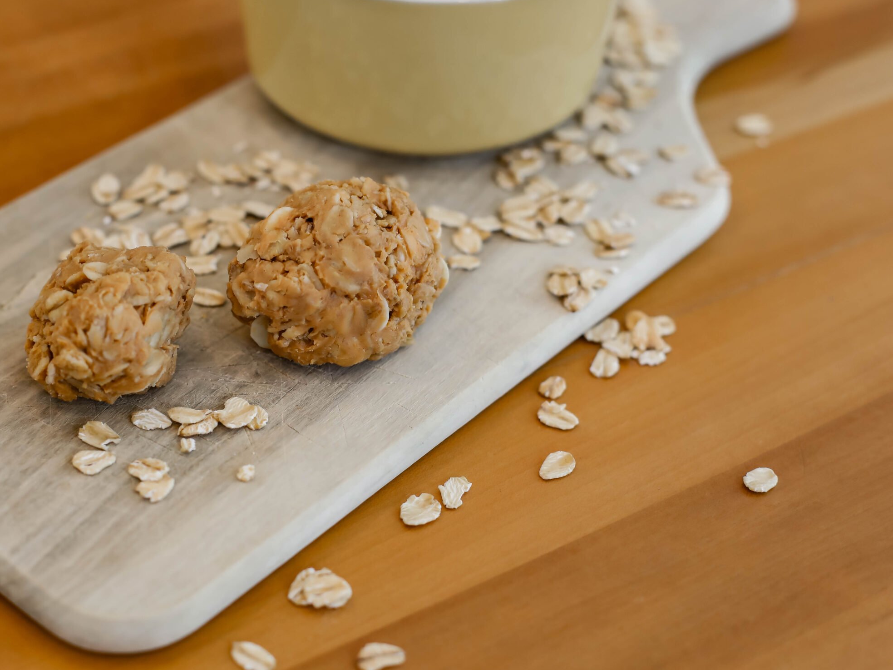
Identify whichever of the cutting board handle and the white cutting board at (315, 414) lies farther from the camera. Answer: The cutting board handle.
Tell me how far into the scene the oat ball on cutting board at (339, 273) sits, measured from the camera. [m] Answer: Approx. 0.333m.
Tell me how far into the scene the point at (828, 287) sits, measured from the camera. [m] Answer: Approx. 0.377m.
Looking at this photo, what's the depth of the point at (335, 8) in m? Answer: Approx. 0.372m.
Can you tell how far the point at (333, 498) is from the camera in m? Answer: Approx. 0.321m.
